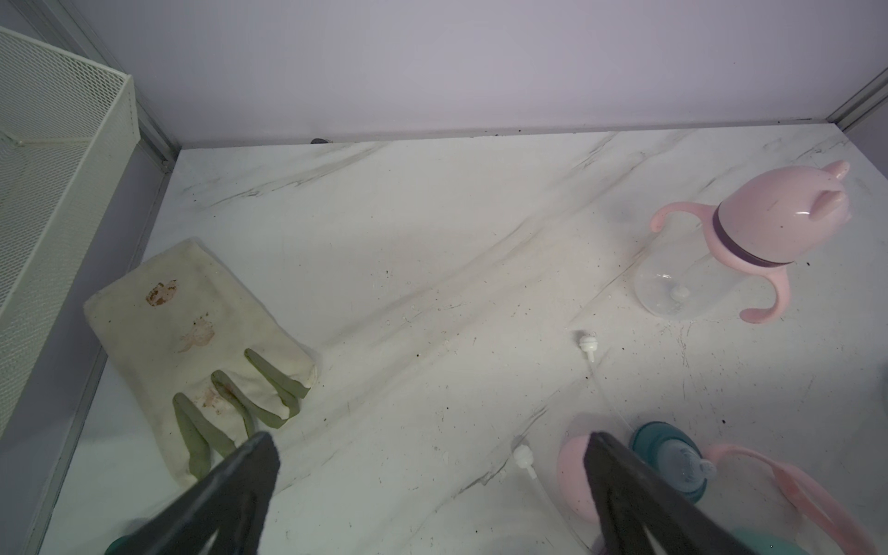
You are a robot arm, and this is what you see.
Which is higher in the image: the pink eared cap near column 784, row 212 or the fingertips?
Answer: the pink eared cap near column 784, row 212
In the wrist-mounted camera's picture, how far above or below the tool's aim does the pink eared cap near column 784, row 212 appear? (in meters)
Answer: up: 0.020
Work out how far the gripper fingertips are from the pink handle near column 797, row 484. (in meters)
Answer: 0.408
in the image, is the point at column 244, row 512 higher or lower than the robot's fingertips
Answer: lower
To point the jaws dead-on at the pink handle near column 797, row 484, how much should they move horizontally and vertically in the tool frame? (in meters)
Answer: right: 0.334 / down: 0.206
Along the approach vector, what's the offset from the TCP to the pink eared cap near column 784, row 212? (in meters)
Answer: 0.167
